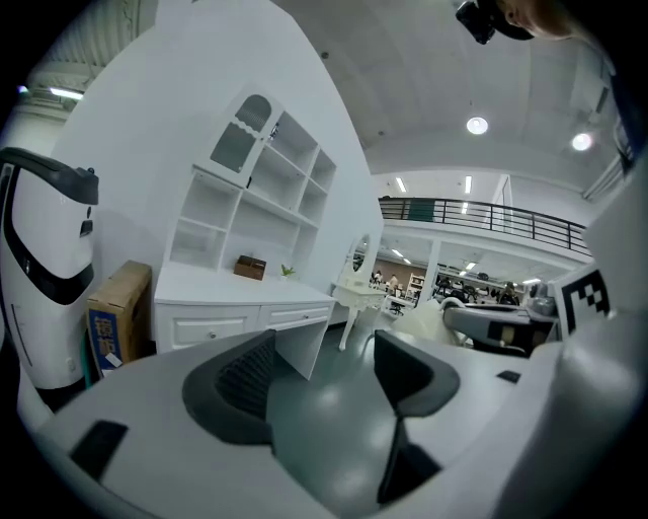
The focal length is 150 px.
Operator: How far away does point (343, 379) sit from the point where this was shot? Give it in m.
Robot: 1.18
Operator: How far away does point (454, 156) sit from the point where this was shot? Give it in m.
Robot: 3.26
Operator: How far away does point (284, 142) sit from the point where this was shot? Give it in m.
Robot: 1.06
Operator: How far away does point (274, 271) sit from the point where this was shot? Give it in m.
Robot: 1.29
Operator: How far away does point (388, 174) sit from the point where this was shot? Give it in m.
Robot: 4.84
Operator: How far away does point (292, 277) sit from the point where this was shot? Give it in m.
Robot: 1.38
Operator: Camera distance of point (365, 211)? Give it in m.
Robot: 2.28
